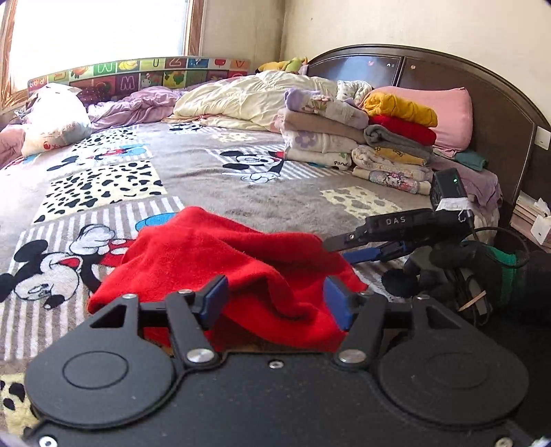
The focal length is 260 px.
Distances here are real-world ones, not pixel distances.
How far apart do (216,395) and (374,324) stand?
5.3 centimetres

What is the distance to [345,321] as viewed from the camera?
9.1cm

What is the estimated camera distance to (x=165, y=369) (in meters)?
0.051

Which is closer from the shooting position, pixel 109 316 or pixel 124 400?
pixel 124 400

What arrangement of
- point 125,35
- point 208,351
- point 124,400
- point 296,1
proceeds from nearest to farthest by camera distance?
point 124,400 < point 208,351 < point 125,35 < point 296,1

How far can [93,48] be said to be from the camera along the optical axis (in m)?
1.083

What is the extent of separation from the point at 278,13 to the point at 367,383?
7.929 ft

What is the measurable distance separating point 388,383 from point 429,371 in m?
0.012

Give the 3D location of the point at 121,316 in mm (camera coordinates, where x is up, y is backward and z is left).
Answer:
(-36, -79, 59)

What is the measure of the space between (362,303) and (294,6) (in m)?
2.224

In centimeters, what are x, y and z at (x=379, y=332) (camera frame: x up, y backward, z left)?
(-3.4, -6.9, -3.2)

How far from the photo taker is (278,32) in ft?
5.698

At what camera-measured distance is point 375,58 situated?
3.353 ft

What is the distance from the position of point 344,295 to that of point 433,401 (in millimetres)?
64

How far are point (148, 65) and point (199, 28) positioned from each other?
0.632m

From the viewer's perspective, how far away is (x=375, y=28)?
1039 mm

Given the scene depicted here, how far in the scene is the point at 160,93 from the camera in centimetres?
106.8

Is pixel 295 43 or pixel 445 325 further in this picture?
pixel 295 43

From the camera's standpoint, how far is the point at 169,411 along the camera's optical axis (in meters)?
0.039

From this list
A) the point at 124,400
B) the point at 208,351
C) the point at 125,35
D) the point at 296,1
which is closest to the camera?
the point at 124,400

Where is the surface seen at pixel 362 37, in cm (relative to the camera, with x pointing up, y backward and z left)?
(105.5, -112.8, -48.9)

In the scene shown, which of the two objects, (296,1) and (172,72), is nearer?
(172,72)

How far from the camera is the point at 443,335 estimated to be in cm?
6.0
